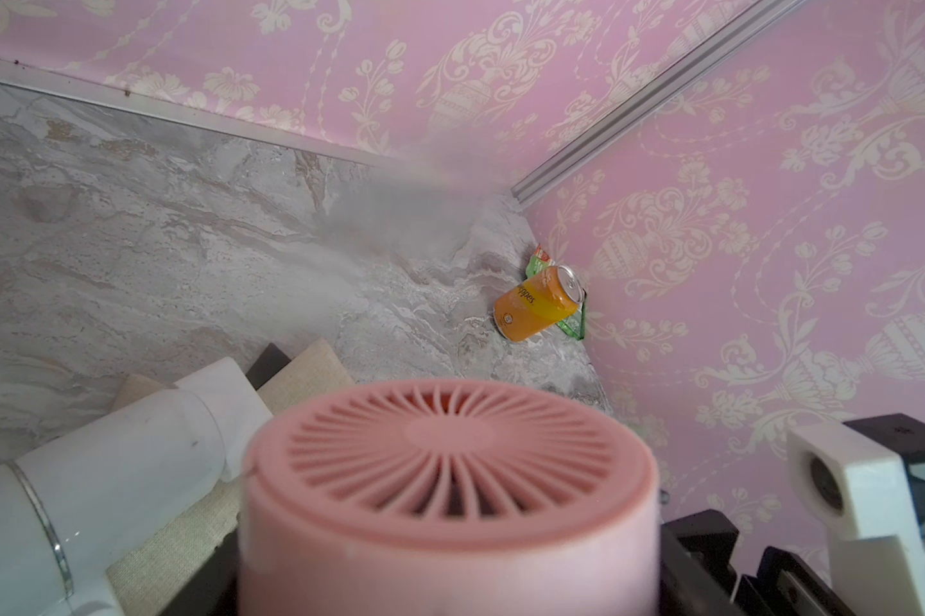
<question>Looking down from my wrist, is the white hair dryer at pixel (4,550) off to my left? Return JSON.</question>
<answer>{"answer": true}</answer>
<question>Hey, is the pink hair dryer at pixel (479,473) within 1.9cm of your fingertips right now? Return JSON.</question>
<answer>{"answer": false}</answer>
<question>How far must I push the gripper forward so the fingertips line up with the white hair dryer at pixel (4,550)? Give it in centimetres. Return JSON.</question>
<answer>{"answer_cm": 4.5}</answer>
